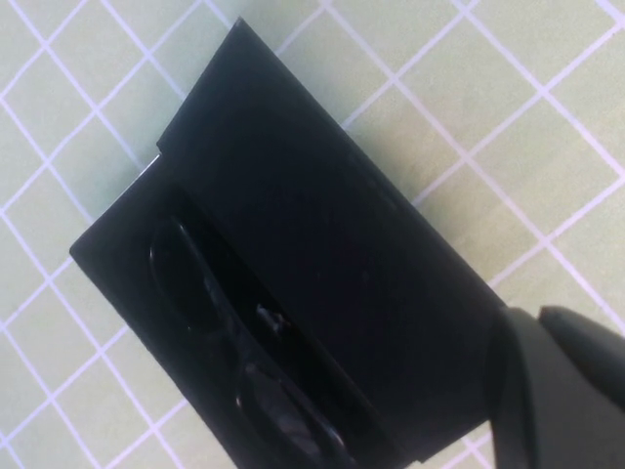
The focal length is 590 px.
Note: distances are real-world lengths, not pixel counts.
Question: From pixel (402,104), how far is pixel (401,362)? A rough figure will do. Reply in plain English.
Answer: The vector from pixel (402,104) to pixel (401,362) has a length of 12cm.

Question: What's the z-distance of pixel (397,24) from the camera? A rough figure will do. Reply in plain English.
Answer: Measured from the camera, pixel (397,24) is 27cm away.

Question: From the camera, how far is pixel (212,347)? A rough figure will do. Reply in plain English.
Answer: From the lens, pixel (212,347) is about 25cm away.

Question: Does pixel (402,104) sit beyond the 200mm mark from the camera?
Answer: Yes.

